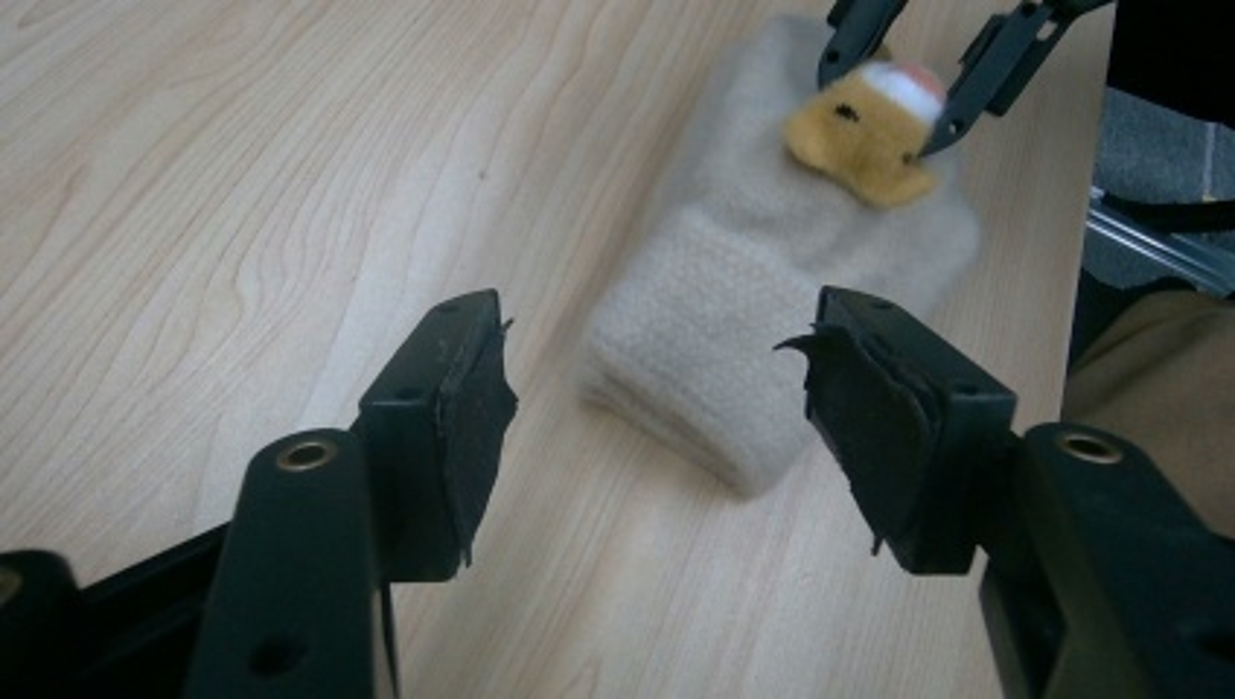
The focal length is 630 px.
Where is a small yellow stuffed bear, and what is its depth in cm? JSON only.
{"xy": [860, 129], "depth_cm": 15.5}
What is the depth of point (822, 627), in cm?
19.3
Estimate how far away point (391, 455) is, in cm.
7.7
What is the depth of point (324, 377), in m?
0.202
